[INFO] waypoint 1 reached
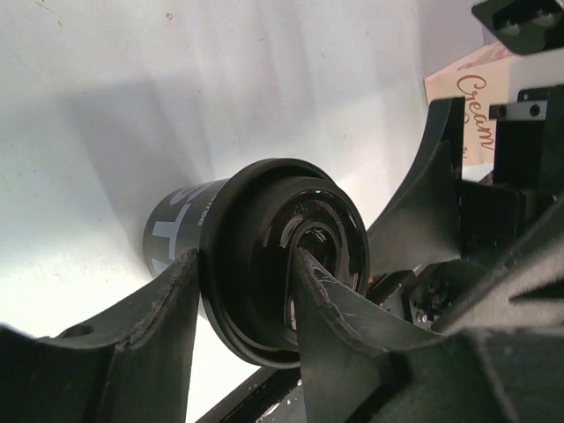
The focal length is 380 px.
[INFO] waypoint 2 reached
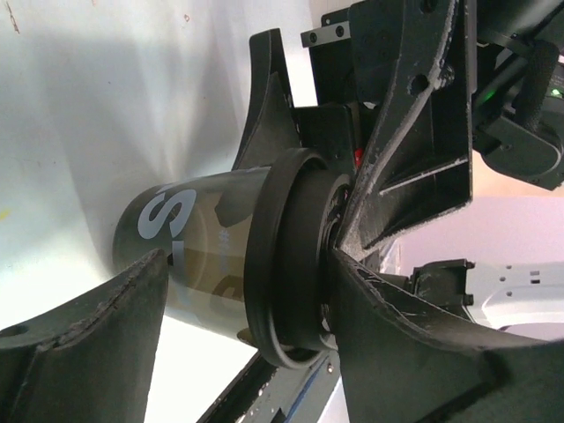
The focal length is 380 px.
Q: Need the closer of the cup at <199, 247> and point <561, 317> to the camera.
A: cup at <199, 247>
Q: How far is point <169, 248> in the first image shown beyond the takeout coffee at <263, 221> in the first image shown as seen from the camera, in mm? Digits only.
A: 40
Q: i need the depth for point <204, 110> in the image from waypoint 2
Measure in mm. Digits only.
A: 227
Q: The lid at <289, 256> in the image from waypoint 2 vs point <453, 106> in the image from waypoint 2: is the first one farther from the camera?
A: No.
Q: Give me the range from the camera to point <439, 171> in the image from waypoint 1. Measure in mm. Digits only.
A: 227
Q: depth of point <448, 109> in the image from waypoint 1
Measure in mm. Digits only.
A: 228
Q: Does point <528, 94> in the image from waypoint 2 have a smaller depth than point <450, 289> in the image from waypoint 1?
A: Yes.
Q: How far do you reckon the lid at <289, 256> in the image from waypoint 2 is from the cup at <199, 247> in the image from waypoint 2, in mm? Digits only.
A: 33
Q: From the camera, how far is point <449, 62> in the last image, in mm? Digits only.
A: 161
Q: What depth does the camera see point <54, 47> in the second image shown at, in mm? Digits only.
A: 142
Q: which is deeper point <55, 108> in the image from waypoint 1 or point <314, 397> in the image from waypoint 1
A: point <55, 108> in the image from waypoint 1
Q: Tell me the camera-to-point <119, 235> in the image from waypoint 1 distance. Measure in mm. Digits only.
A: 205
